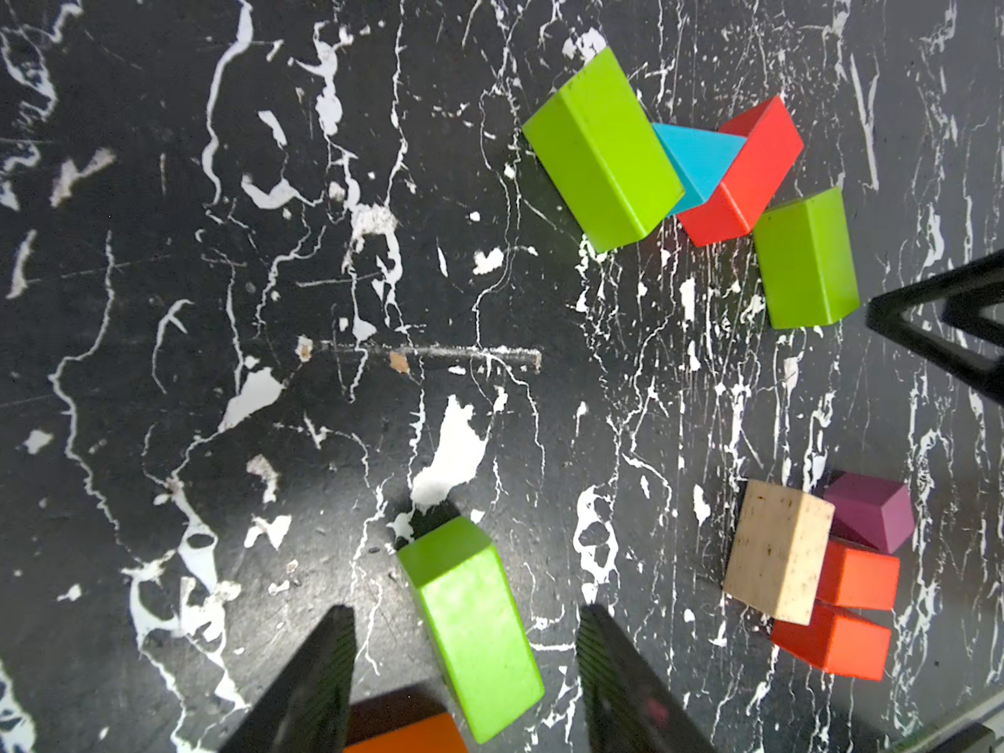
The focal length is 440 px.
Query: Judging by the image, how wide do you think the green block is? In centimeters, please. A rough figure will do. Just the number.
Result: 3
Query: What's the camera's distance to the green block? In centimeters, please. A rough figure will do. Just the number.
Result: 14
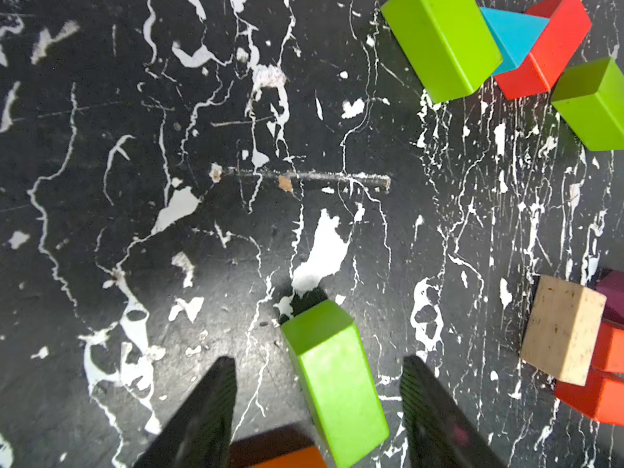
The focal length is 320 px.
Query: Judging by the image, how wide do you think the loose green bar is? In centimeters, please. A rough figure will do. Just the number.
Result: 3
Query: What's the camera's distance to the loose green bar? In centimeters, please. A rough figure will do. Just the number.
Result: 14
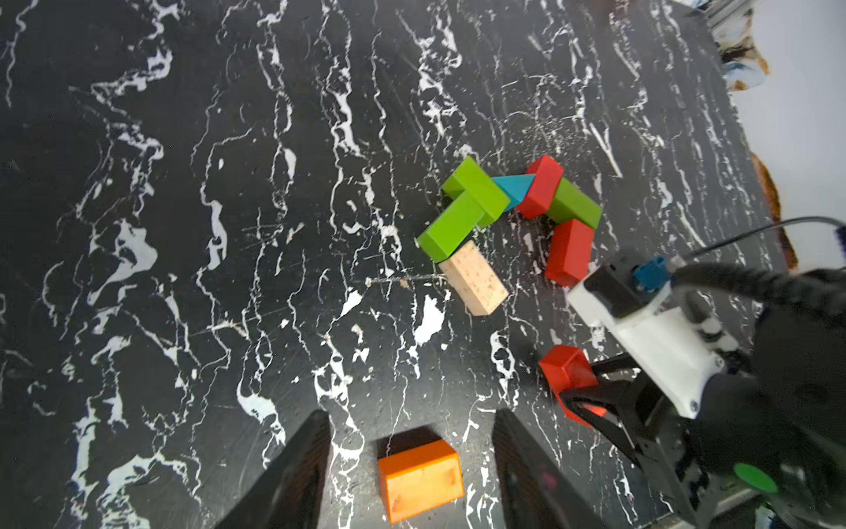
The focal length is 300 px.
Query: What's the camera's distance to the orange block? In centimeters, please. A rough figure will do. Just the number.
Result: 21
